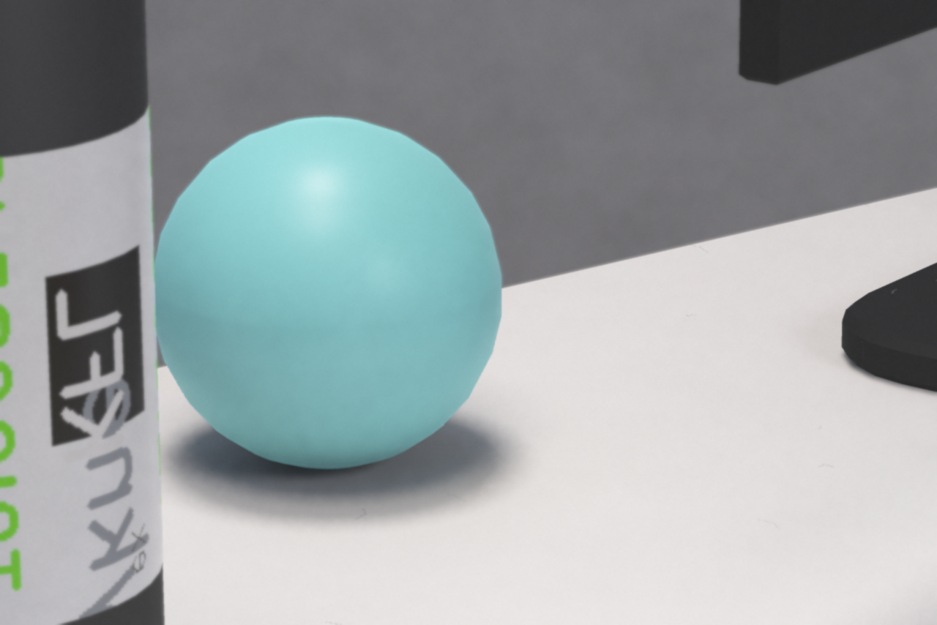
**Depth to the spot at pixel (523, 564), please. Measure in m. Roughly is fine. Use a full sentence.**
The spot at pixel (523, 564) has a depth from the camera of 0.7 m.

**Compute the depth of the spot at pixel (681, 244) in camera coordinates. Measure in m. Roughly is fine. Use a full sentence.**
The spot at pixel (681, 244) sits 3.3 m from the camera.

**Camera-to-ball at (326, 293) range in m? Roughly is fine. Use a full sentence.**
Along the camera's viewing axis, the ball at (326, 293) is 0.7 m out.

